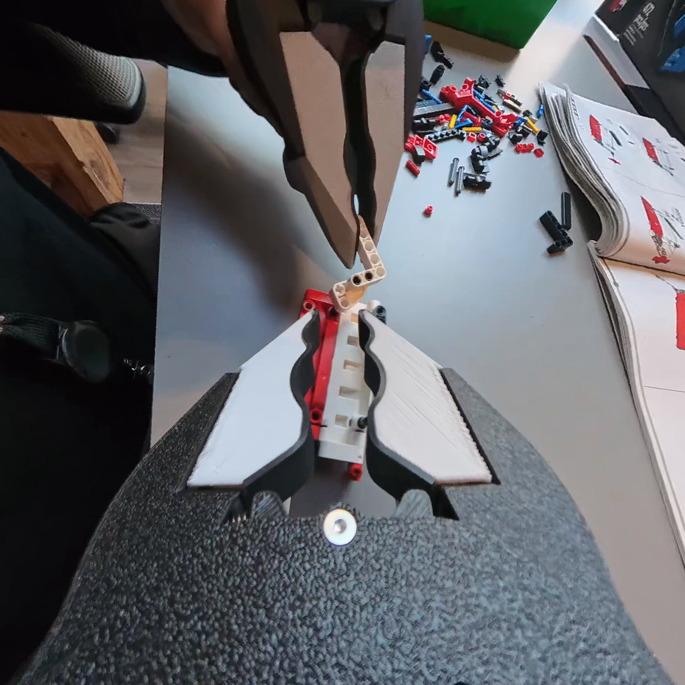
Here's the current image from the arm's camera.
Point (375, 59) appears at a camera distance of five inches.
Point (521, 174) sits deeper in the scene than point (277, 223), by three inches.
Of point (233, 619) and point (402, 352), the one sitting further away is point (402, 352).
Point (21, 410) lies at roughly four inches from the camera.
